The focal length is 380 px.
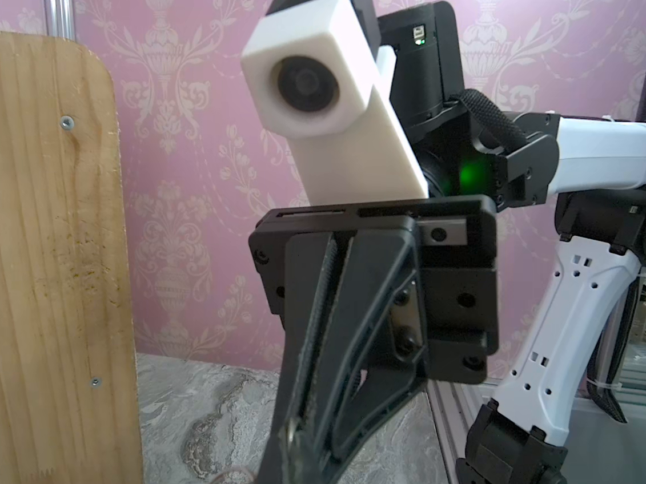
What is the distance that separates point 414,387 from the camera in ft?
0.515

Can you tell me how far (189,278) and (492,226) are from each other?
0.728m

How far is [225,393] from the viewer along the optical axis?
2.178ft

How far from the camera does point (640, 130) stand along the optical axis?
1.192ft

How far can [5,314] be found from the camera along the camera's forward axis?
11.40 inches

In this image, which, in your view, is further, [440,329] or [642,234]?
[642,234]

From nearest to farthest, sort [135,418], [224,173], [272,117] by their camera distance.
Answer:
[272,117] → [135,418] → [224,173]

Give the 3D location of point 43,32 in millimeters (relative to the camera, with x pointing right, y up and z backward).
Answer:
(-512, 359, -652)

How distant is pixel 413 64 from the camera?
0.203 metres

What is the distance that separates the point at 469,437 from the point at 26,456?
443 mm

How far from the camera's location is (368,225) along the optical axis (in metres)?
0.150

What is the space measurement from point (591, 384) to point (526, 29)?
1.881ft

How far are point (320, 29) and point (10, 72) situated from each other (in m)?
0.279

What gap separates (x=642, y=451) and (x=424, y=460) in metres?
0.331

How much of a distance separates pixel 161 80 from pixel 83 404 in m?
0.559

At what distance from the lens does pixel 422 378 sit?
162mm

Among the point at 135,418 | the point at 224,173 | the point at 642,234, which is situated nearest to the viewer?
the point at 135,418

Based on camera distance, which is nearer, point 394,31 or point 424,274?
point 424,274

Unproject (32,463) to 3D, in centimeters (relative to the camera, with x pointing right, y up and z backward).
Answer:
(-26.1, -18.6, -32.6)

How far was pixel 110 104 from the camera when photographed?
0.293m

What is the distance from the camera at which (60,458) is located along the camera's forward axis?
13.29 inches

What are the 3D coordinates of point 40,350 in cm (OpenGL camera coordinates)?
(-24.0, -8.6, -30.8)

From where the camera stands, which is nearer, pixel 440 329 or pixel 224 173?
pixel 440 329
